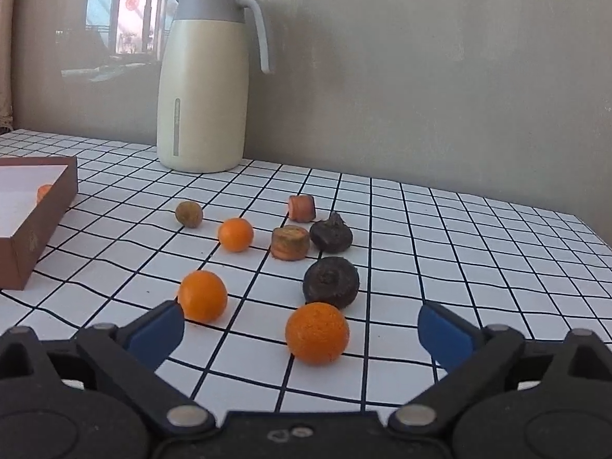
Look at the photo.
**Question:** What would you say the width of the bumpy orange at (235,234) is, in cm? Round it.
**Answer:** approx. 3 cm

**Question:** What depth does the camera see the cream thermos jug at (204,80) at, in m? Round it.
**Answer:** approx. 0.49 m

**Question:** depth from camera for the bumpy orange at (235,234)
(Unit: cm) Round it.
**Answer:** approx. 34 cm

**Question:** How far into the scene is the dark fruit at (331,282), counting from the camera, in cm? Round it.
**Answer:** approx. 28 cm

